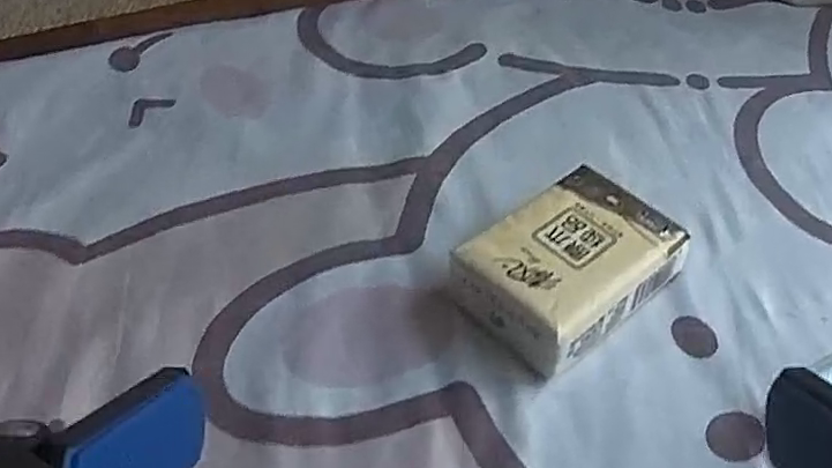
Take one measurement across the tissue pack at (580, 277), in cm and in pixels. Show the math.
Actual span ~ 5.5 cm
Opposite edges: (520, 206), (619, 323)
Span in pixels = sqrt((619 - 520)**2 + (323 - 206)**2) = 153 px
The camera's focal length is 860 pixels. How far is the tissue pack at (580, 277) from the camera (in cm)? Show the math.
Depth = focal length * actual span / span in pixels = 860 * 5.5 / 153 = 30.9 cm
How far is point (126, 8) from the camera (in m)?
0.429
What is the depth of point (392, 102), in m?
0.406
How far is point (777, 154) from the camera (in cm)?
38.7
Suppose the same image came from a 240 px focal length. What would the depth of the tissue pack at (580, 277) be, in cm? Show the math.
Depth = focal length * actual span / span in pixels = 240 * 5.5 / 153 = 8.6 cm
